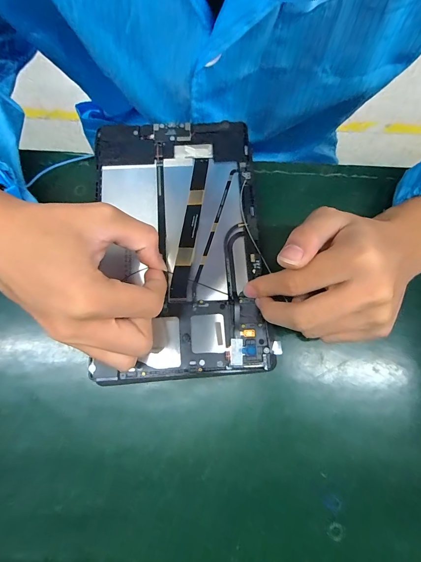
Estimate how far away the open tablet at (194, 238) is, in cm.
25.9
